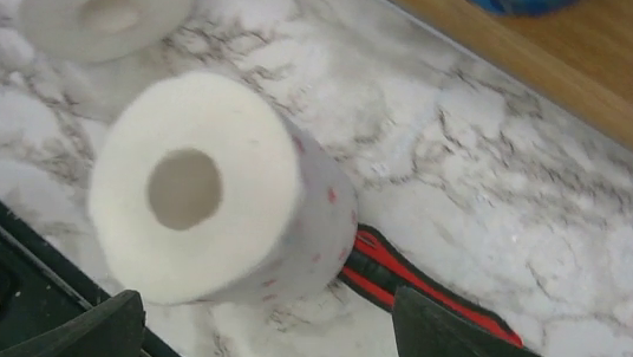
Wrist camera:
Q: Figure out whether the red-and-black utility knife seen at column 374, row 271 lies left or right of the hand.
A: right
Q: how much to nudge the hand left or right for the dotted paper towel roll seen at column 217, row 205
Measure in centimetres. Number only. Count right as positive.
A: -2.3
Q: how far ahead along the gripper direction is the red-and-black utility knife seen at column 374, row 271
Measure in centimetres. Number only.
A: 9.2
Q: How far ahead of the fingertips is the dotted paper towel roll seen at column 217, row 205, measured along the gripper's pointing direction? Measure in centimetres. Number only.
A: 6.3
